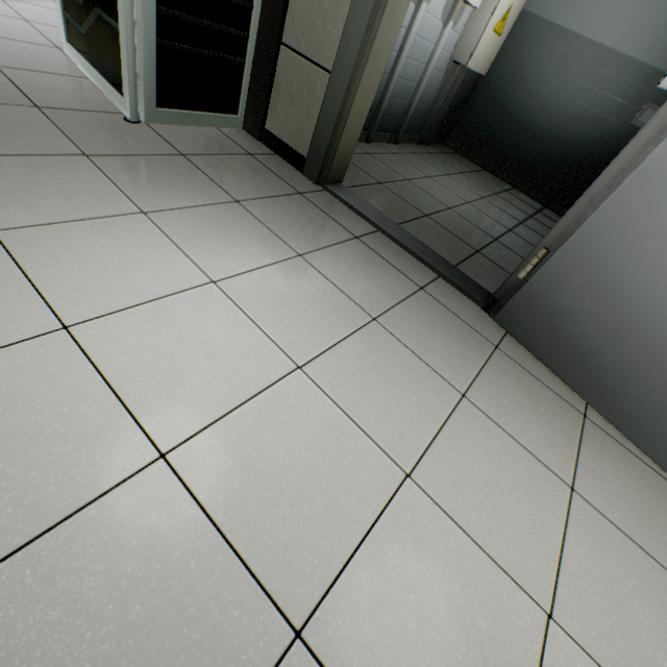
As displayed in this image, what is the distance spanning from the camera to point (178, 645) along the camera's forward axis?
631 mm

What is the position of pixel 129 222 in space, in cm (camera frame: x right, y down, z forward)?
(-85, -46, 139)

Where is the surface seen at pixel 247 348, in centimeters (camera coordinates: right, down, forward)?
(-30, 5, 116)

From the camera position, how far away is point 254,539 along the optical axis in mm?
789

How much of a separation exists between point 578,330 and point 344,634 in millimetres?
1562

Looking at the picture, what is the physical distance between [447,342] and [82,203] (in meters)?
1.70

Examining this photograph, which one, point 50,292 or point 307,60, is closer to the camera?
point 50,292

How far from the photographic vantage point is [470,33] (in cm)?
350

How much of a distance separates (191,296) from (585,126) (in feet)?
17.1

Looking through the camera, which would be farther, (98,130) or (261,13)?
(261,13)

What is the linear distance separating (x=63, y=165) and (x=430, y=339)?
1842mm

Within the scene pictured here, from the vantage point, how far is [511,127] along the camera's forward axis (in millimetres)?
4551

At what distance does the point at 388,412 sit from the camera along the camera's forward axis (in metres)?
1.19

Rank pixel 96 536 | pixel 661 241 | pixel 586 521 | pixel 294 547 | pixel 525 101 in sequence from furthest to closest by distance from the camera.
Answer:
1. pixel 525 101
2. pixel 661 241
3. pixel 586 521
4. pixel 294 547
5. pixel 96 536

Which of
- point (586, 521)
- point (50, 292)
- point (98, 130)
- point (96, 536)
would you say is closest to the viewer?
point (96, 536)

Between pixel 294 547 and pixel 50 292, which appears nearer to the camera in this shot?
pixel 294 547

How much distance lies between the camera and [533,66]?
13.7 feet

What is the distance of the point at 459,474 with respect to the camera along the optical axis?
112cm

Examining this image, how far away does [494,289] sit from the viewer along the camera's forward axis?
2215 mm

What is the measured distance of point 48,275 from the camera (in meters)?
1.08

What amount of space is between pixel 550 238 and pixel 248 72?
2224mm

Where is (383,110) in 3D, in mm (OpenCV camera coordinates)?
(504, -2265, 3395)

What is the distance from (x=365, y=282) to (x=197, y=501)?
4.03ft
